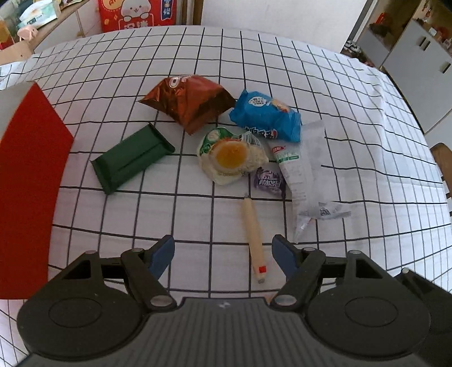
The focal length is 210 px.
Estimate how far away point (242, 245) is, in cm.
20.0
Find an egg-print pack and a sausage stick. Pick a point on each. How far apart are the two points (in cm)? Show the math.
Egg-print pack: at (232, 154), depth ≈ 20.2 cm
Sausage stick: at (253, 236), depth ≈ 19.9 cm
Gap across the image ≈ 8.1 cm
Depth gap = 20.2 − 19.9 = 0.3 cm
Distance = √(gap across the image² + depth gap²) = √(8.1² + 0.3²) = 8.1 cm
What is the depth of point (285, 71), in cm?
31.4
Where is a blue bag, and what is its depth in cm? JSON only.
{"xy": [265, 115], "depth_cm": 21.9}
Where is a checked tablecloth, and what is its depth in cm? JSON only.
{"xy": [352, 93], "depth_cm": 32.3}
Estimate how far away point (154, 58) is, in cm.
29.5
